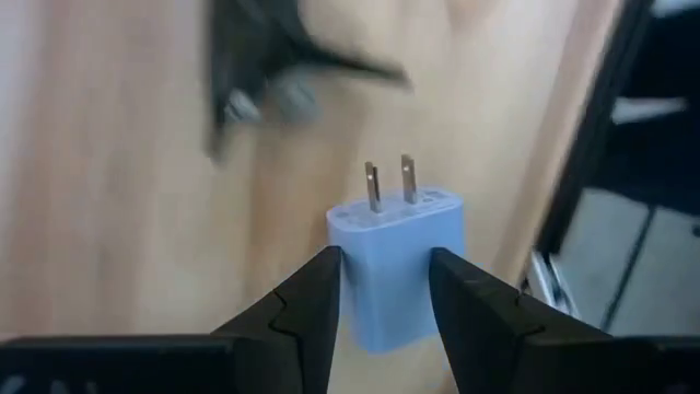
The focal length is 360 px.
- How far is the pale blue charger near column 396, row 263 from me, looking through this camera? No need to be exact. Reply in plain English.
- 10cm or so.
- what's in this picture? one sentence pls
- A pale blue wall charger with two metal prongs sits between black gripper fingers over a light wood surface, with a blurry dark object behind it.
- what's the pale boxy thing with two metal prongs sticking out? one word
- Charger
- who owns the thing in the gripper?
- Can't tell who owns it from the photo.
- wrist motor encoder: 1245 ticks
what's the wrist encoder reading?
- The wrist motor encoder reads 1245 ticks.
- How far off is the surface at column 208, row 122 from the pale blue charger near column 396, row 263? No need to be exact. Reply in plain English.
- About 6cm apart.
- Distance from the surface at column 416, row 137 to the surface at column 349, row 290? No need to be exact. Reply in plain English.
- Straight line: 5cm.
